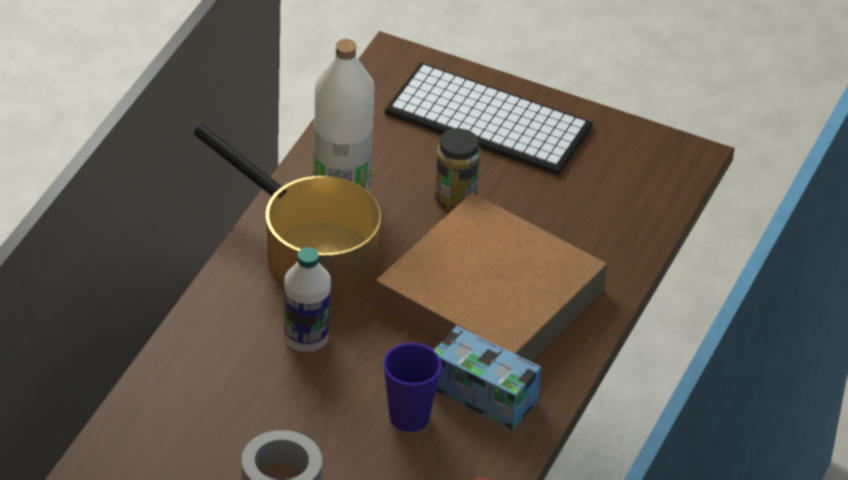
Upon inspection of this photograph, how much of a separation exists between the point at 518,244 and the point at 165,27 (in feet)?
5.136

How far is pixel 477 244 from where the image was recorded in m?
4.872

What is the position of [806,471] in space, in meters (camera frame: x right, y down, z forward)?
(0.617, 0.373, 5.283)

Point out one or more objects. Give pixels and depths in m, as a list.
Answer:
- bottle (307, 303): 4.705 m
- cup (411, 385): 4.581 m

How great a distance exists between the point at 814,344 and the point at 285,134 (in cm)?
142.6

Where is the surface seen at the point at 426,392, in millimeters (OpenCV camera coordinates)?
(4, 214, 4604)

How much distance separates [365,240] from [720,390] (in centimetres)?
78.9

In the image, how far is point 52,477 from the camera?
457.4 centimetres

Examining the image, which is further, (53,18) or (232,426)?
(53,18)

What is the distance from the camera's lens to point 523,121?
5133mm

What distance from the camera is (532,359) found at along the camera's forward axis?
4.777 meters

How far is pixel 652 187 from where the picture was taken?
506.0cm

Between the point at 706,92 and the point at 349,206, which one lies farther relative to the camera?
the point at 706,92

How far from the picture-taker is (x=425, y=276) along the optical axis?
15.806 ft

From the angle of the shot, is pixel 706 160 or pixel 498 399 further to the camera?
pixel 706 160

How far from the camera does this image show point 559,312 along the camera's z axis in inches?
188.31

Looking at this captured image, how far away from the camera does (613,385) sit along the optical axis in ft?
18.407

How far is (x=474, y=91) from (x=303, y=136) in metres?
0.287
